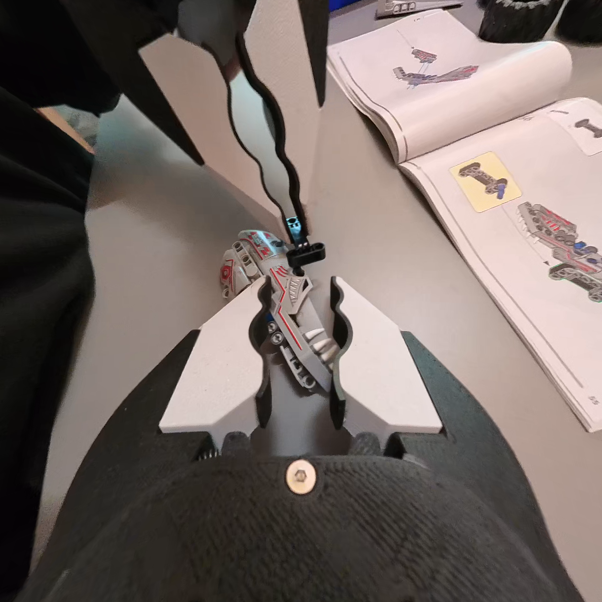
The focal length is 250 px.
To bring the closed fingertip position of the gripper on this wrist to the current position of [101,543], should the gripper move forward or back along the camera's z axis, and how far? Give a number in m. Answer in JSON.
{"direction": "back", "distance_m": 0.111}

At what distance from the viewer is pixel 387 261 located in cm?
17.1

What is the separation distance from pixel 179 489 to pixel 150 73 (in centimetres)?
13.8

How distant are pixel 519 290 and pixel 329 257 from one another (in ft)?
0.377

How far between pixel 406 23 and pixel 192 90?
1.016ft

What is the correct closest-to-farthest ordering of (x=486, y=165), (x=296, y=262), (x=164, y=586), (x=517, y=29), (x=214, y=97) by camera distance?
(x=164, y=586), (x=214, y=97), (x=296, y=262), (x=486, y=165), (x=517, y=29)

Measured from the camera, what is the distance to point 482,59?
220 mm

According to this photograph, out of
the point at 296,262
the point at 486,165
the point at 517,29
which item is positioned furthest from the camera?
the point at 517,29

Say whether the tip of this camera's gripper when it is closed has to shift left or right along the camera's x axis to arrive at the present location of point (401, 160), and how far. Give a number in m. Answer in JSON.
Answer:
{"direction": "right", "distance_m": 0.078}

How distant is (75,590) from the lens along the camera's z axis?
0.122 feet

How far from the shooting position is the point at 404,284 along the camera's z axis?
16.2cm

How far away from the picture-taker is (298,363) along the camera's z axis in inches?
5.43

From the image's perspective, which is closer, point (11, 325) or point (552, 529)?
point (552, 529)

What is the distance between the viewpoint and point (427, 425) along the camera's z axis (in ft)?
0.206

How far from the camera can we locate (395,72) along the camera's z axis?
0.240m

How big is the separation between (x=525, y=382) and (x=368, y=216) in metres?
0.136

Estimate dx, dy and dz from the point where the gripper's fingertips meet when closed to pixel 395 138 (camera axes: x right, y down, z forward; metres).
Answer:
(0.071, -0.107, 0.035)

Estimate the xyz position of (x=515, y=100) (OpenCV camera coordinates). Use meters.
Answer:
(0.157, -0.146, 0.184)

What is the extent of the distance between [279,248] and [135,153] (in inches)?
9.08

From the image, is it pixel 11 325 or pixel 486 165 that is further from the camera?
pixel 486 165

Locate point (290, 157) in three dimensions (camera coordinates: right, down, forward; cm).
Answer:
(-0.5, -7.2, 12.7)

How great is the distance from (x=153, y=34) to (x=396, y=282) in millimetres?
161

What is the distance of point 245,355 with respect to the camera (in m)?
0.082

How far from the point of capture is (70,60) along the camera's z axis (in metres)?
0.197

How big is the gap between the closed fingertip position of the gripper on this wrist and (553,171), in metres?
0.181

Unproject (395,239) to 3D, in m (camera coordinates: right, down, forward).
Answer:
(0.066, -0.043, 0.176)

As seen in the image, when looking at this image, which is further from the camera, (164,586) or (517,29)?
(517,29)
